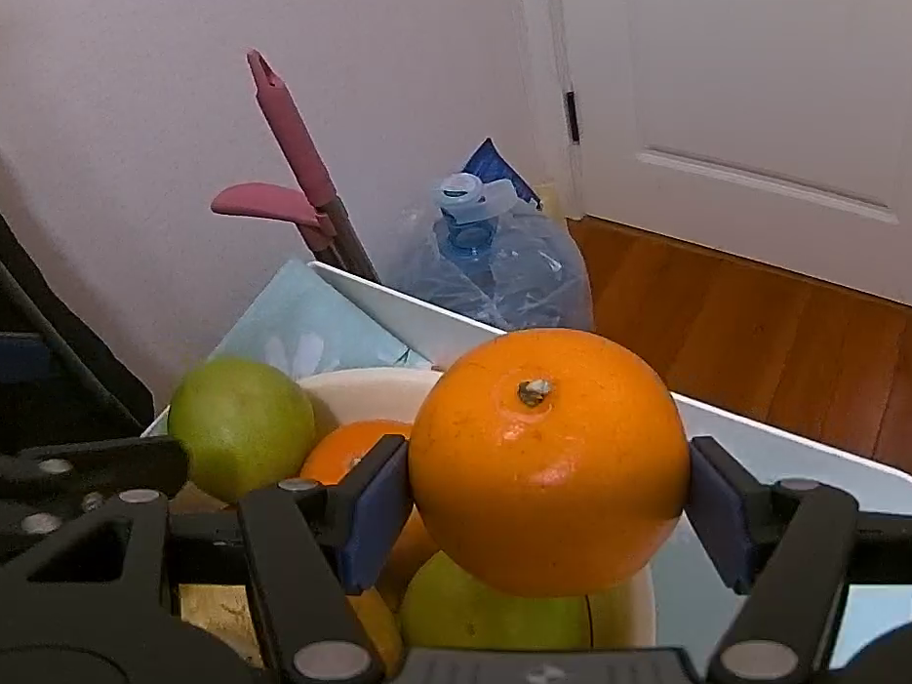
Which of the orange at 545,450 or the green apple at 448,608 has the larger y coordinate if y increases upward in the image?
the orange
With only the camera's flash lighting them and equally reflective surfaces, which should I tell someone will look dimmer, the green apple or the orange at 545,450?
the green apple
